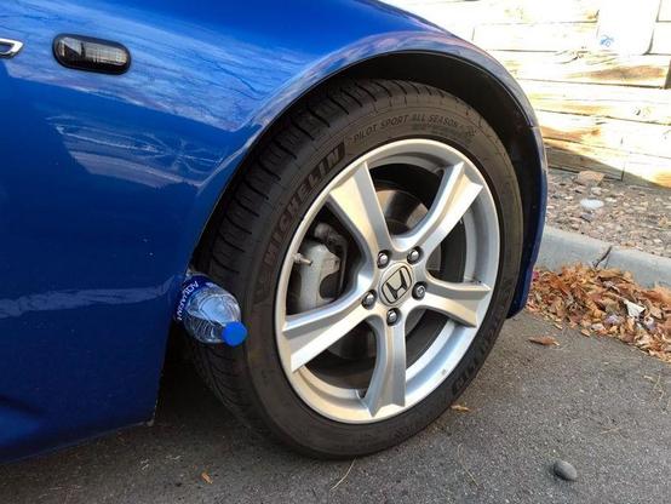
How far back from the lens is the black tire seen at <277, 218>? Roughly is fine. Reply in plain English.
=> Around 1.4 metres.
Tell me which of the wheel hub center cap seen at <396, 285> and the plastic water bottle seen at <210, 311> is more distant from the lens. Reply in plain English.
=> The wheel hub center cap is the farther one.
